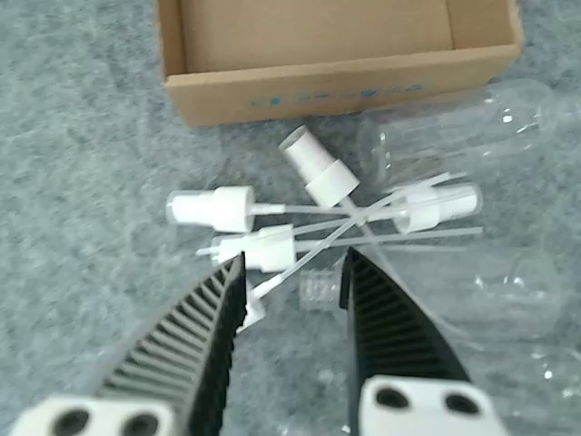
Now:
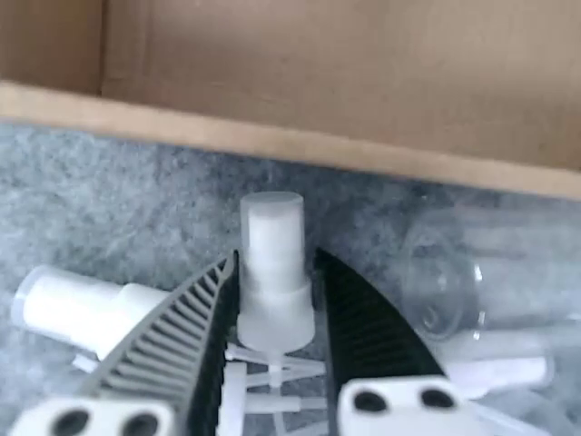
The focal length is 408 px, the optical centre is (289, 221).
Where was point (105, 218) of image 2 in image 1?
[200, 174]
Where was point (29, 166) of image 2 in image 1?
[157, 156]
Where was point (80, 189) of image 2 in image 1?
[184, 162]
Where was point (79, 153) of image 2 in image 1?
[181, 143]
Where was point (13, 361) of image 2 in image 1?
[159, 275]
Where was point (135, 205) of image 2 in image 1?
[214, 164]
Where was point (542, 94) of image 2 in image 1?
[423, 51]
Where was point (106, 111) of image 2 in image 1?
[205, 77]
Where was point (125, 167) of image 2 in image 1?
[206, 144]
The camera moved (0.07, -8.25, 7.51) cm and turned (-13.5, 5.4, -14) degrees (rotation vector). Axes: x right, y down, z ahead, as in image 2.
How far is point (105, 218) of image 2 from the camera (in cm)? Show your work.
In image 1: (200, 174)
Lens distortion: small
With the camera's turn undone = (200, 174) rotated by (13.5, -5.4, 14) degrees = (180, 43)
Parallax in y = 43 - 218 = -175 px
Pixels from centre = 43 - 221 = -178 px
Depth = (focal length × move down - pixels from centre × move ahead) / parallax = (408 × (-8.25) - (-178) × 7.51) / (-175) = (-3366 - (-1336.78)) / (-175) = -2029.22 / (-175) = 11.6 cm
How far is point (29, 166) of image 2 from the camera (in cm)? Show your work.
In image 1: (157, 156)
Lens distortion: small
With the camera's turn undone = (157, 156) rotated by (13.5, -5.4, 14) degrees = (135, 8)
Parallax in y = 8 - 166 = -158 px
Pixels from centre = 8 - 221 = -213 px
Depth = (focal length × move down - pixels from centre × move ahead) / parallax = (408 × (-8.25) - (-213) × 7.51) / (-158) = (-3366 - (-1599.63)) / (-158) = -1766.37 / (-158) = 11.2 cm
